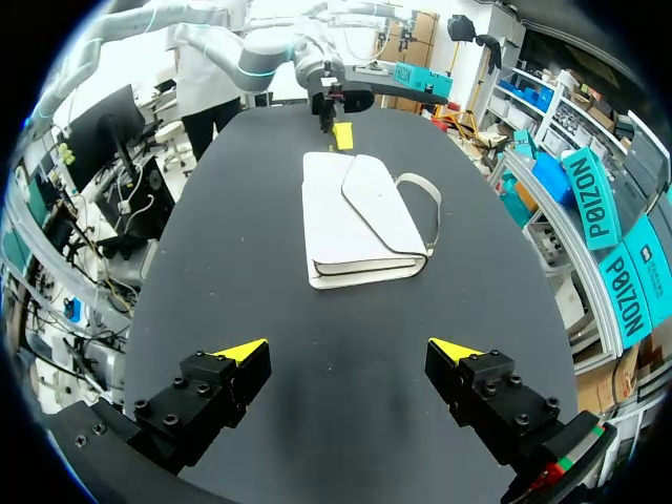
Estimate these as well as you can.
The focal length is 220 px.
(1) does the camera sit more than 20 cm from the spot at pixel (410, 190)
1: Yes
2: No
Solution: 1
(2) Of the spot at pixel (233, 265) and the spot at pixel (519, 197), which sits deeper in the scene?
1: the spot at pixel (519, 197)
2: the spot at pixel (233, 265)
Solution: 1
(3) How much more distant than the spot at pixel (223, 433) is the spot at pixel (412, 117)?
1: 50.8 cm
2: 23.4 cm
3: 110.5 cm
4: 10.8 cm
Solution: 1
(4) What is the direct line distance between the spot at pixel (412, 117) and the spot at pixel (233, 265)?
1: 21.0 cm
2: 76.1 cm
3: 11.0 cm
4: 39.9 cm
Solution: 2
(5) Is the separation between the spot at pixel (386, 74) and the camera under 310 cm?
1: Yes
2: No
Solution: 1
